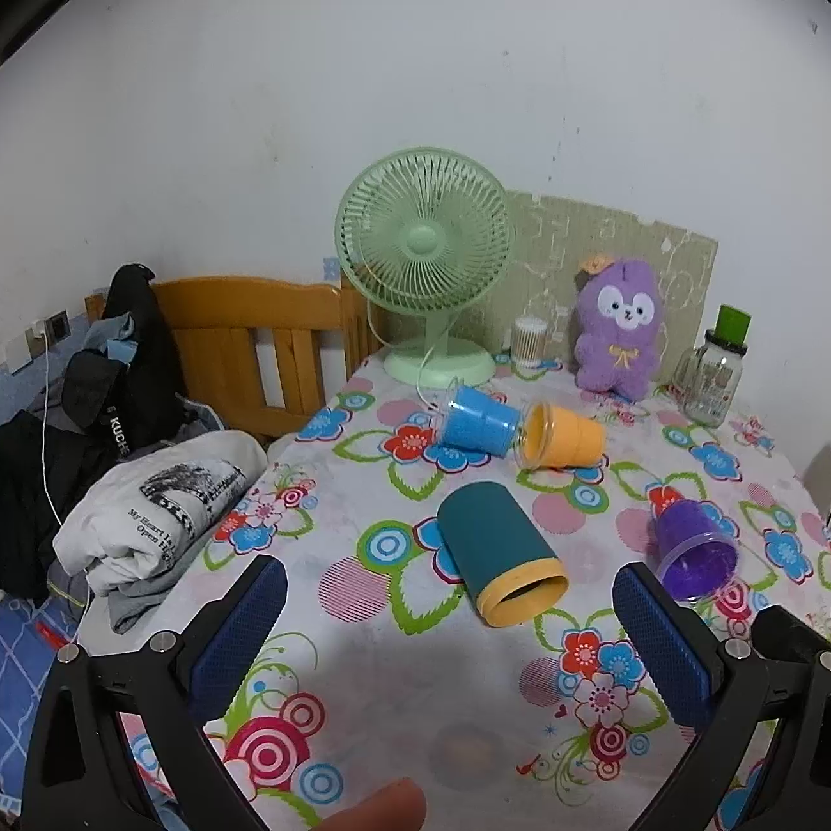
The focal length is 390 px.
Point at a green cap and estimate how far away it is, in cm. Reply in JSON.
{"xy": [732, 321], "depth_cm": 43.2}
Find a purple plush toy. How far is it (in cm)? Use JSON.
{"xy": [619, 310], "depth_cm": 51.9}
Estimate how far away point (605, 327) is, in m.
0.532
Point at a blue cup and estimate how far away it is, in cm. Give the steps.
Location: (473, 422)
Opposite edges: (440, 410), (515, 435)
Apparent size = sqrt((515 - 440)^2 + (435 - 410)^2) = 79 px
Actual size ≈ 8.1 cm
Distance from the camera = focal length * actual size / apparent size = 390 * 8.1 / 79 = 40.0 cm
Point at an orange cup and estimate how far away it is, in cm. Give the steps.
Location: (555, 436)
Opposite edges: (560, 407), (560, 467)
Apparent size = 467 - 407 = 60 px
Actual size ≈ 6.1 cm
Distance from the camera = focal length * actual size / apparent size = 390 * 6.1 / 60 = 39.6 cm
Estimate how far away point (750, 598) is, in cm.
26.6
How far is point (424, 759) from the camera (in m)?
0.180
